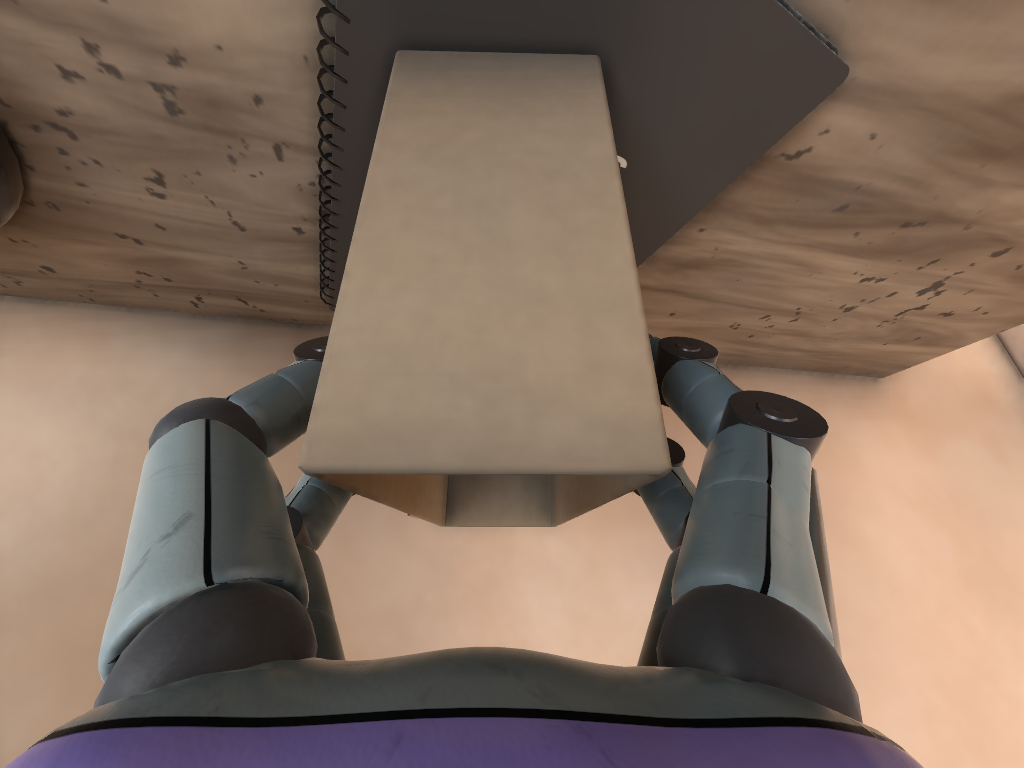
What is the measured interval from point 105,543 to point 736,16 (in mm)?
354

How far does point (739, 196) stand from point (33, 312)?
16.71 inches

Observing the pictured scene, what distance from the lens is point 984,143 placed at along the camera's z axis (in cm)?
14.9

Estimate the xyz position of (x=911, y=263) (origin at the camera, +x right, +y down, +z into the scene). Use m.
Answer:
(0.228, -0.069, 0.211)

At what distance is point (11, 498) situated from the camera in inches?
7.90

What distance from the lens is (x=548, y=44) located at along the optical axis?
0.110 m

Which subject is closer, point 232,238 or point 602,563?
point 232,238

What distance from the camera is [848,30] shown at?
0.383 ft

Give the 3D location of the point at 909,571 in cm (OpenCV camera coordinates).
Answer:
(30.0, 14.1, 27.9)

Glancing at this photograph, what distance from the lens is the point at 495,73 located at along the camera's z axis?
106 mm

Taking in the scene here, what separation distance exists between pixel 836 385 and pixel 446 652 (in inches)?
17.06

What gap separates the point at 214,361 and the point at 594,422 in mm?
285

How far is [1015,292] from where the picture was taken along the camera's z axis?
0.771ft

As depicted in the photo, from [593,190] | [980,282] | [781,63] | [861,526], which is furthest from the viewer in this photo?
[861,526]

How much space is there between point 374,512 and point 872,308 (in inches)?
13.96

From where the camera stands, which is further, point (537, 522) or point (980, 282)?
point (980, 282)

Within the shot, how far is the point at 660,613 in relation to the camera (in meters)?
0.080

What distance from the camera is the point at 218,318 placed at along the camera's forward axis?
10.32 inches

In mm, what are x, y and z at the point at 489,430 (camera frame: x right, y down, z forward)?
(-4, 8, 63)

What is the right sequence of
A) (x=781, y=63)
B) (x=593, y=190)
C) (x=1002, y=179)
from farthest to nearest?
(x=1002, y=179) > (x=781, y=63) > (x=593, y=190)

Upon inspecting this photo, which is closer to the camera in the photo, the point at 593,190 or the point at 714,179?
the point at 593,190

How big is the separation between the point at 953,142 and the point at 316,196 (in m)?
0.269

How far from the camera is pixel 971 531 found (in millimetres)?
304
